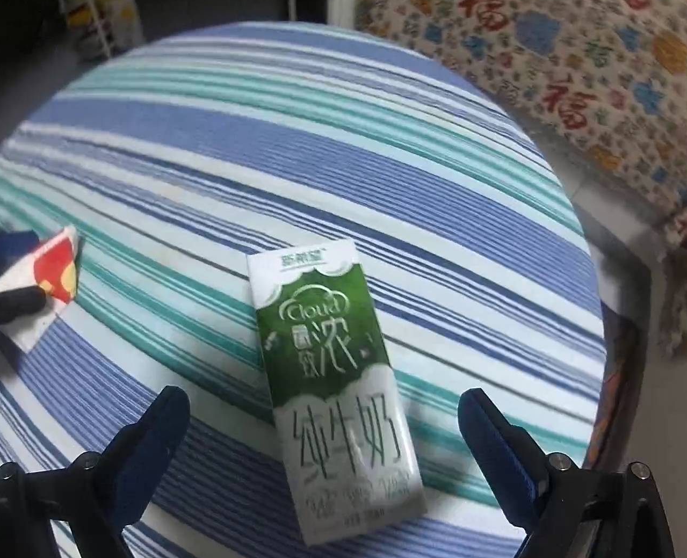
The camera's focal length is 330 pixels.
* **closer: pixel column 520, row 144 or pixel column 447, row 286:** Pixel column 447, row 286
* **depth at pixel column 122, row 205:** 17.3 centimetres
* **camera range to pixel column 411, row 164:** 20.2 centimetres
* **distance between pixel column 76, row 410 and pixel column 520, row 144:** 35.5 centimetres
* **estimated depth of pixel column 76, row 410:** 11.6 centimetres
